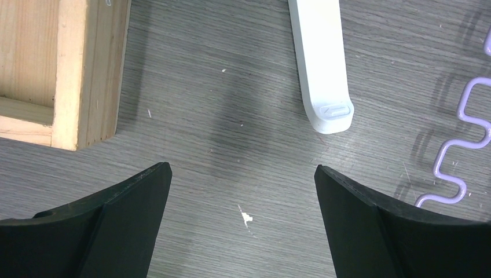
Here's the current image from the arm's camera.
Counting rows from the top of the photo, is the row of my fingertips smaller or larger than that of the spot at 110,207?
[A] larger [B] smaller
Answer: B
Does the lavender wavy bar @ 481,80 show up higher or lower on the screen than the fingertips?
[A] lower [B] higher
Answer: B
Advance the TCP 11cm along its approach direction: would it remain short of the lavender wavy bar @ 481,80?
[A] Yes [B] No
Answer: B
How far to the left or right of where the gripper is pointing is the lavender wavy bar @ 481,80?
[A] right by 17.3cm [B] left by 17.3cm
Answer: A
